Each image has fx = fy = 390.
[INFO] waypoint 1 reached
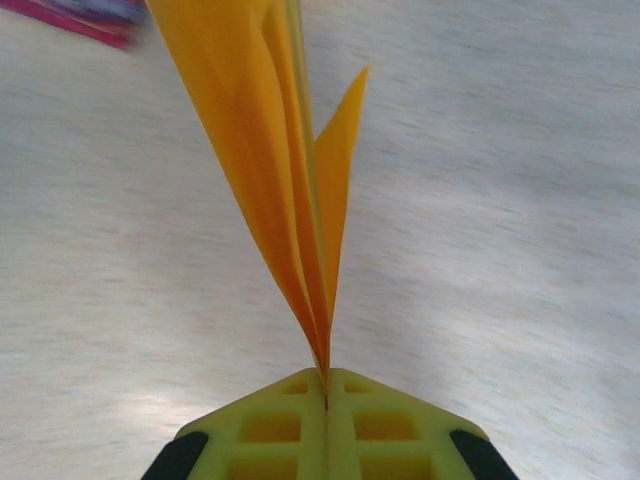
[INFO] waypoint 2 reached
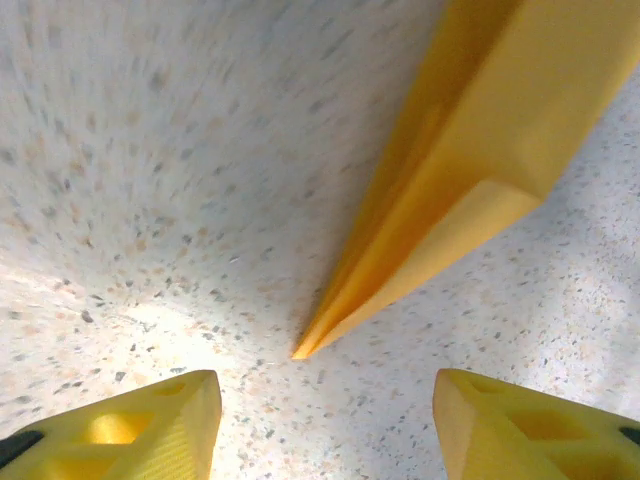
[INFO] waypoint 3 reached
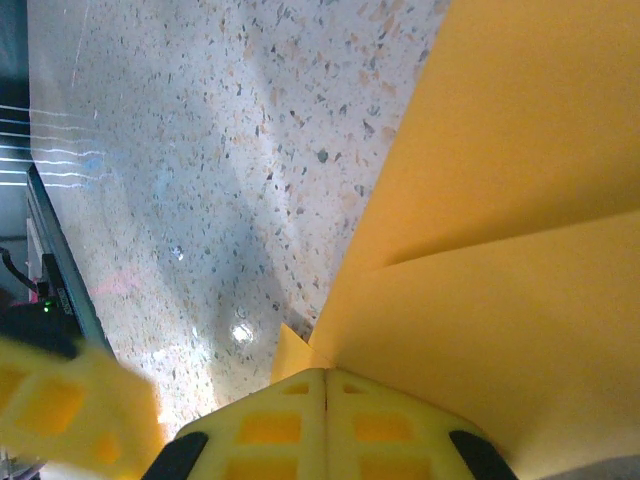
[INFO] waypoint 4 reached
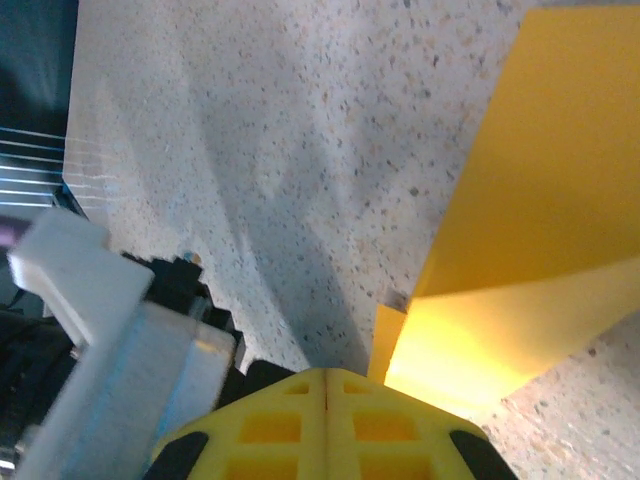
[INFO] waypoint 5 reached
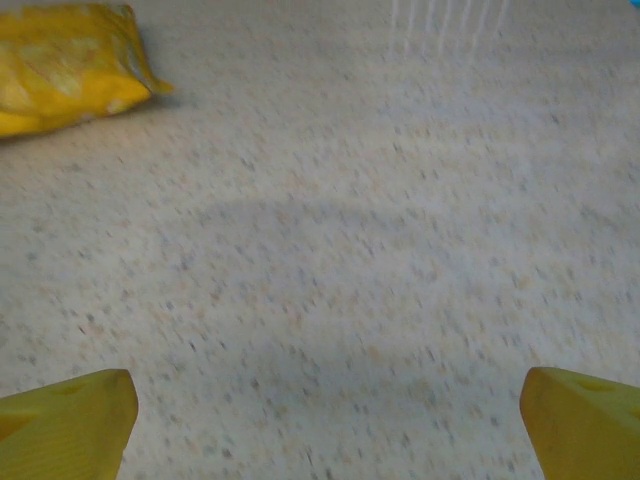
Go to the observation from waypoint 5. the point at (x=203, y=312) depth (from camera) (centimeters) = 16
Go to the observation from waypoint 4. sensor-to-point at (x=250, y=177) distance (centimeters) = 23
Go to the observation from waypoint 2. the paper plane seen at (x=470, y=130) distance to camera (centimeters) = 14
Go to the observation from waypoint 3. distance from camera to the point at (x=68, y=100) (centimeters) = 32
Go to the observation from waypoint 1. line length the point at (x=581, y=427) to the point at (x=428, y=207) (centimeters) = 17
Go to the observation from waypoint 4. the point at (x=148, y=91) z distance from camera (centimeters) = 34
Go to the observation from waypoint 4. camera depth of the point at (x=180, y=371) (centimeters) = 8
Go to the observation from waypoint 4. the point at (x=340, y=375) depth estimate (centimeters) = 8
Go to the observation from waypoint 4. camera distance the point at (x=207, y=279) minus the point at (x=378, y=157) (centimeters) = 10
